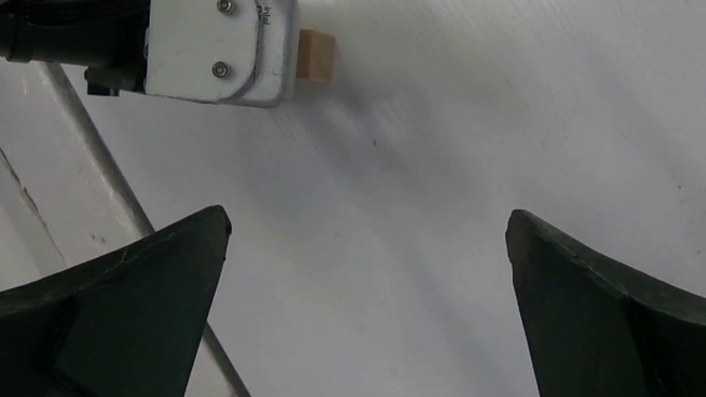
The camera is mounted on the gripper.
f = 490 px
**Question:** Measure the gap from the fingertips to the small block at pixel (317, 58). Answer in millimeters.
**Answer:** That's about 171 millimeters.

